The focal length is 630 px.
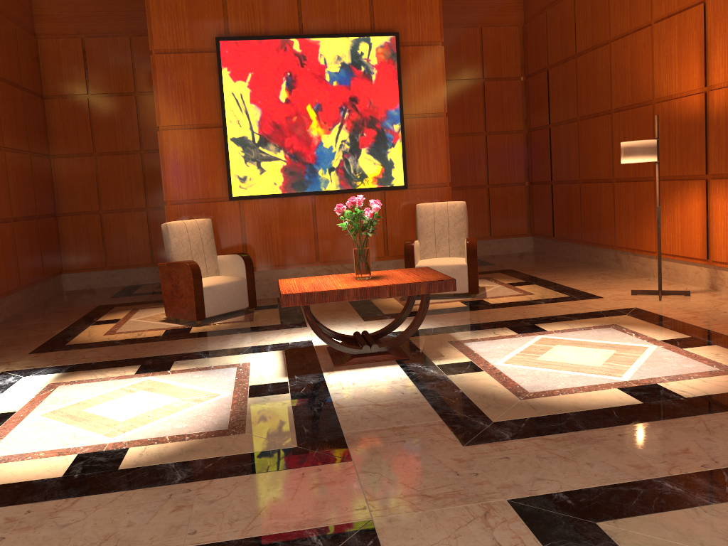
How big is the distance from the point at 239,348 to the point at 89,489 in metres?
2.29

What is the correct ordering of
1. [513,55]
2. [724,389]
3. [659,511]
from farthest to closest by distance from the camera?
1. [513,55]
2. [724,389]
3. [659,511]

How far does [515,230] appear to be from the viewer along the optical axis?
32.1 feet

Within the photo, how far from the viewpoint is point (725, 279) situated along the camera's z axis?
228 inches

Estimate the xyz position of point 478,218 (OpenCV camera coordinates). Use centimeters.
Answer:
(176, -45, 968)

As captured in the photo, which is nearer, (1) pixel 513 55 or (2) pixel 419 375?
(2) pixel 419 375

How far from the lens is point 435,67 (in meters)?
7.17

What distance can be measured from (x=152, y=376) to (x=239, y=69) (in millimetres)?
3741

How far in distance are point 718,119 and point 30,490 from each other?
19.3 ft

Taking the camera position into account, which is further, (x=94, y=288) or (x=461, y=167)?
(x=461, y=167)

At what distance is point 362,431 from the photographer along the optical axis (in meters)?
3.07

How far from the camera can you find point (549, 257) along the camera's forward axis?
9.13 m

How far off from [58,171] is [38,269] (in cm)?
156

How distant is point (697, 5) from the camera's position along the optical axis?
5.83m

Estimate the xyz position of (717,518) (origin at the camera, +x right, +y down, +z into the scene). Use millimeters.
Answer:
(1189, 911, 2118)

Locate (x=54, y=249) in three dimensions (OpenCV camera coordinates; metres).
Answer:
(-4.18, 0.03, 8.51)

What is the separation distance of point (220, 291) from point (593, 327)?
3.37m

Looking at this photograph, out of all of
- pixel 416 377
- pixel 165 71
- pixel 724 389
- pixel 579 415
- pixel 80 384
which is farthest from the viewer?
pixel 165 71

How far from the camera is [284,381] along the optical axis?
397 cm

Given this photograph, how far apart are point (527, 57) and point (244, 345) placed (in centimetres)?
671

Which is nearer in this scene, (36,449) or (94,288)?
(36,449)

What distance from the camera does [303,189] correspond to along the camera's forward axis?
6.98 meters

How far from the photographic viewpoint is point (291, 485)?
8.39 feet
